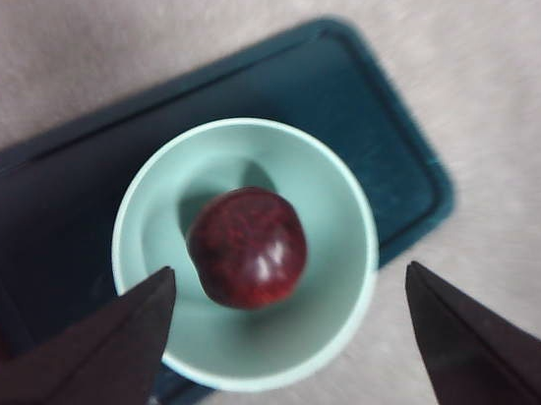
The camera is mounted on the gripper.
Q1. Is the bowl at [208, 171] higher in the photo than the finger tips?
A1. Yes.

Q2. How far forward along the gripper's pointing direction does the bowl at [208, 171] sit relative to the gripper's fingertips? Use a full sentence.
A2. Counting only the direction the gripper points, the bowl is ahead of the jaw tips by 13.3 centimeters.

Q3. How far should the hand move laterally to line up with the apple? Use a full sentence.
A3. Relative to the jaws, the side-to-side position of the apple is 2.2 centimeters to the left.

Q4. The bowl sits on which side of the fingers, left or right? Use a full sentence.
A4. The side of the gripper that the bowl is on is the left.

